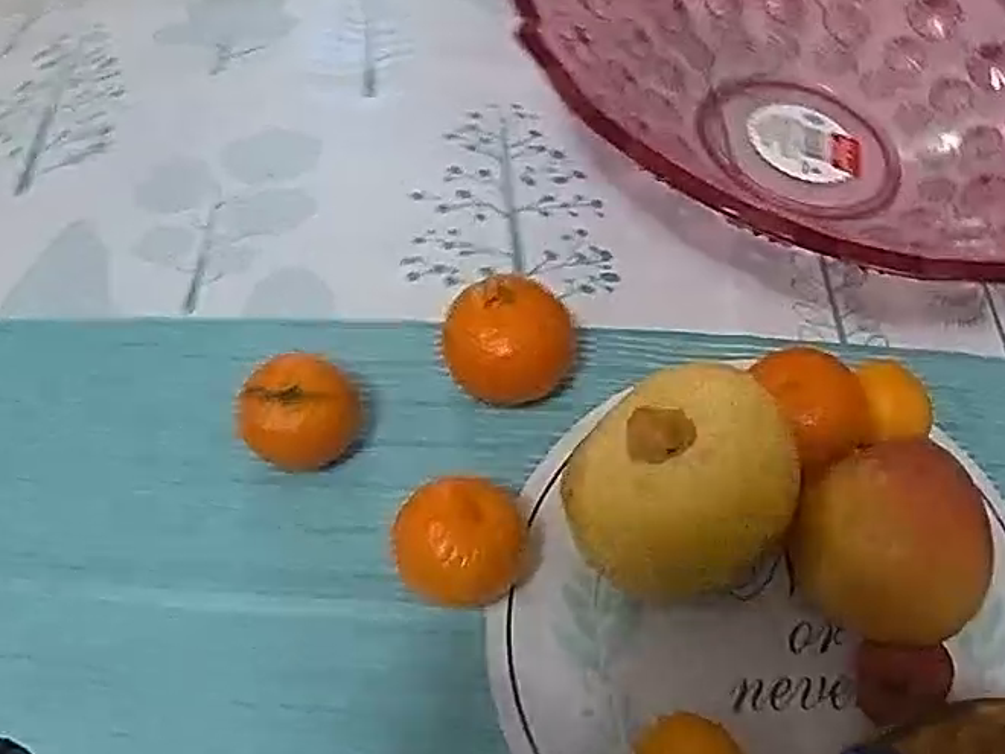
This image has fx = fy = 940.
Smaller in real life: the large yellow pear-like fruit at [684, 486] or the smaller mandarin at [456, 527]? The smaller mandarin
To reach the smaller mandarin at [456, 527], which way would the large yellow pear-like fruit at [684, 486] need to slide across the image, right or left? Left
